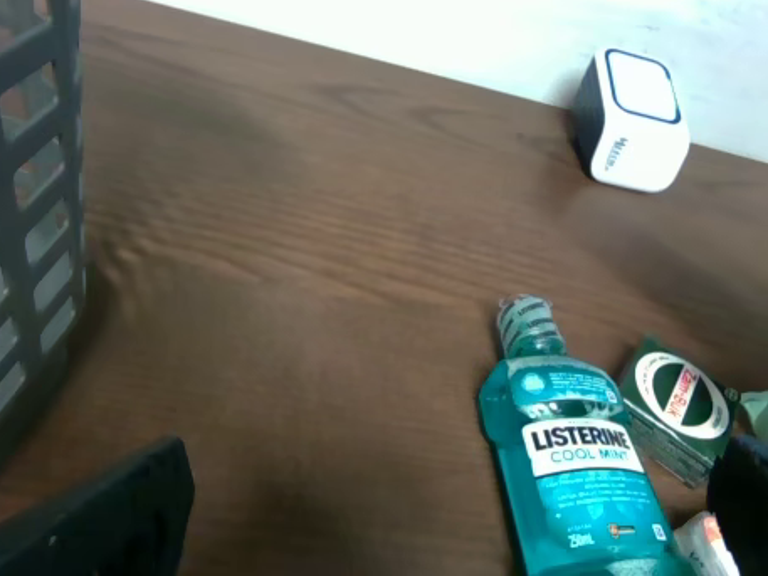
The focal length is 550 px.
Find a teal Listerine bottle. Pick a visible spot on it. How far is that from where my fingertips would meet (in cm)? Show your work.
Where the fingertips would meet: pixel (443, 467), depth ~ 9.5 cm
Teal Listerine bottle: pixel (589, 519), depth ~ 21.8 cm
Ahead = object depth - fingertip depth = 21.8 - 9.5 = 12.3 cm
Right of the fingertips ~ 5.7 cm
Down from the fingertips ~ 6.5 cm
Total distance = sqrt(ahead**2 + right**2 + down**2) = sqrt(12.3**2 + 5.7**2 + 6.5**2) = 15.0 cm
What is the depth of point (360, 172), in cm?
41.1
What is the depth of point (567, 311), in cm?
36.3
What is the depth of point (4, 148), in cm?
13.8
